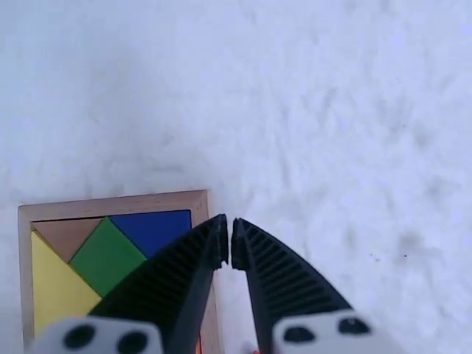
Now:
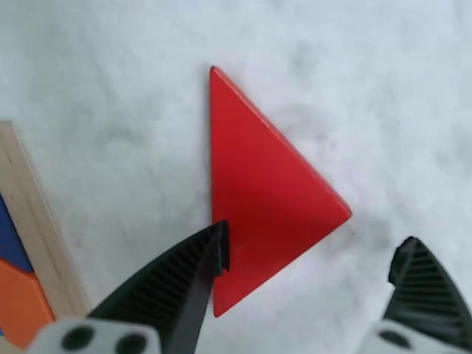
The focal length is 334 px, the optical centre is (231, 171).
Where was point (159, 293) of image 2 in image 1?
on the gripper
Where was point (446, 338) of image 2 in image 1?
on the gripper
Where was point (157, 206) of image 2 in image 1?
hidden
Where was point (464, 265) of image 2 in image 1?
out of view
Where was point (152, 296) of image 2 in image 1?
on the gripper
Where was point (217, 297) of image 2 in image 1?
out of view
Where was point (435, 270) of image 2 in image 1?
on the gripper
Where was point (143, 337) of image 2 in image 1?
on the gripper
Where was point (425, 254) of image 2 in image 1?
on the gripper
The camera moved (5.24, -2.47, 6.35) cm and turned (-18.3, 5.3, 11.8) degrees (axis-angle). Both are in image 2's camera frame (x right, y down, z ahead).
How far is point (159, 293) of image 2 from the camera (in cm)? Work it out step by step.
Same point in image 1: it moves with the camera, so can't triangulate
Estimated depth ≈ 9.0 cm
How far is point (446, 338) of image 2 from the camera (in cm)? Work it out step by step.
Same point in image 1: it moves with the camera, so can't triangulate
Estimated depth ≈ 7.3 cm
